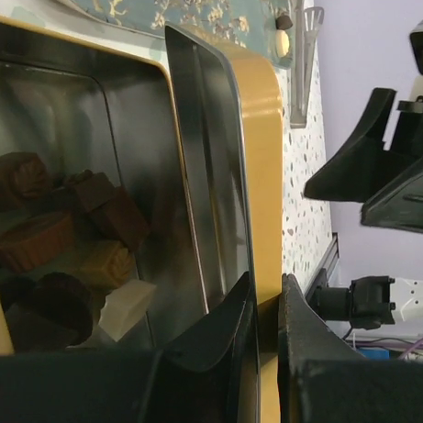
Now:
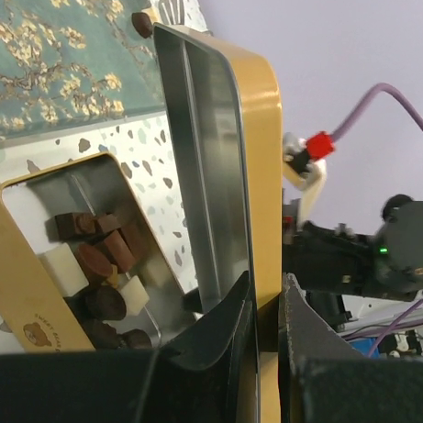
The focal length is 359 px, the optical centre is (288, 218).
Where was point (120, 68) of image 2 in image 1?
[251, 14]
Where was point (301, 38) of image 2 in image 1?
[403, 38]
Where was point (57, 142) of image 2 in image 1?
hidden
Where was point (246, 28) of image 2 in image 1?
[351, 16]
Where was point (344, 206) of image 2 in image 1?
hidden
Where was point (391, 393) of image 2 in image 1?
on the gripper
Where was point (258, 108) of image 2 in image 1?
moved
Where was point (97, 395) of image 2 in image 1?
on the gripper
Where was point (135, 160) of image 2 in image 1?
hidden
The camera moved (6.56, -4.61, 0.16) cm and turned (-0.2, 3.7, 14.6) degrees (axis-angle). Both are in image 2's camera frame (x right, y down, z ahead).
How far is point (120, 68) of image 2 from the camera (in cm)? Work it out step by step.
Same point in image 1: (251, 14)
Lens distortion: small
With the camera's turn undone = (251, 14) rotated by (0.2, -3.7, -14.6) degrees = (176, 29)
Disparity in x = 176 − 120 = 56 px
Pixels from centre = 176 − 288 = -112 px
Depth = (focal length × move right − pixels from centre × move ahead) ÷ disparity = (359 × 6.56 − (-112) × 0.16) ÷ 56 = (2355.04 − (-17.92)) ÷ 56 = 2372.96 ÷ 56 = 42.4 cm
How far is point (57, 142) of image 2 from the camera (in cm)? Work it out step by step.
Same point in image 1: hidden, so can't triangulate
Depth by eye ≈ 30.6 cm
